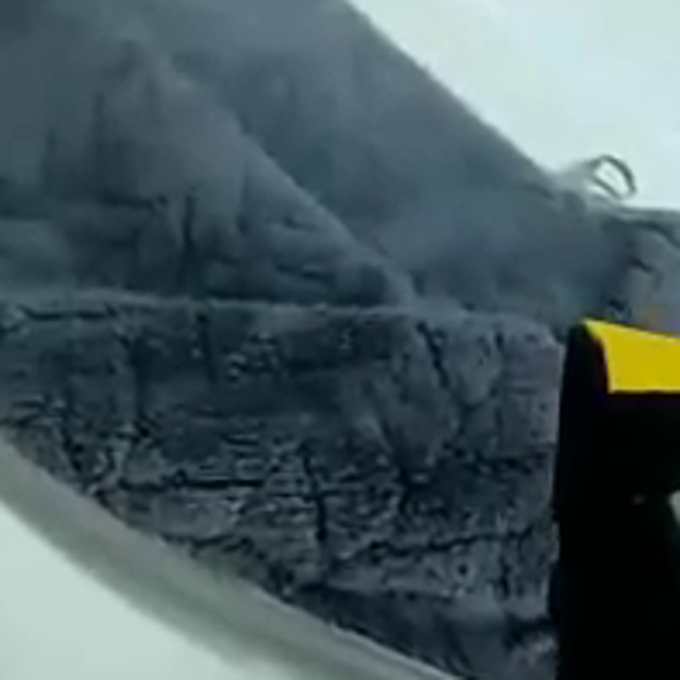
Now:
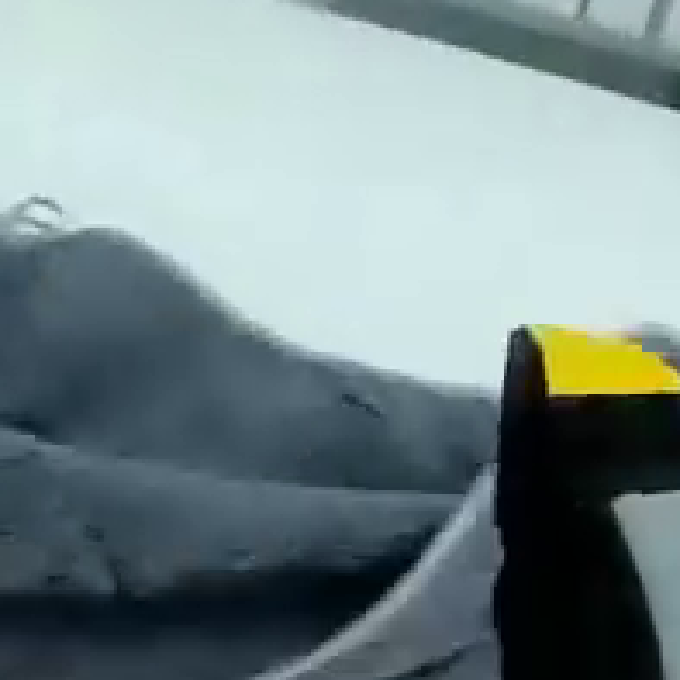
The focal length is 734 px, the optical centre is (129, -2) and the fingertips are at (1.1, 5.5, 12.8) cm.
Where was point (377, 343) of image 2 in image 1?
out of view
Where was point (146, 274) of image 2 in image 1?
out of view
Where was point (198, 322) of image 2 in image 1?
out of view
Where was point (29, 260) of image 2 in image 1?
[627, 234]
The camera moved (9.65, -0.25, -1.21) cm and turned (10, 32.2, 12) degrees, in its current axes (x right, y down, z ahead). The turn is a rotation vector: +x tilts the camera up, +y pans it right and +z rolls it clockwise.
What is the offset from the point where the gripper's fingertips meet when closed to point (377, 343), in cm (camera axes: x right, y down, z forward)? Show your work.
Same point in image 1: out of view, so can't triangulate
Depth ≈ 27.7 cm
Right of the camera ≈ 10.7 cm
Down from the camera ≈ 14.8 cm
From the fingertips = (right, down, depth) − fingertips = (10.7, 14.8, 27.7) − (1.1, 5.5, 12.8) = (9.6, 9.3, 14.9) cm
Between the fingers? no
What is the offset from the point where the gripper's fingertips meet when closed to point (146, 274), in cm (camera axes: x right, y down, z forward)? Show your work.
Same point in image 1: out of view, so can't triangulate
Depth ≈ 26.1 cm
Right of the camera ≈ 0.7 cm
Down from the camera ≈ 10.3 cm
From the fingertips = (right, down, depth) − fingertips = (0.7, 10.3, 26.1) − (1.1, 5.5, 12.8) = (-0.4, 4.8, 13.3) cm
Between the fingers? no
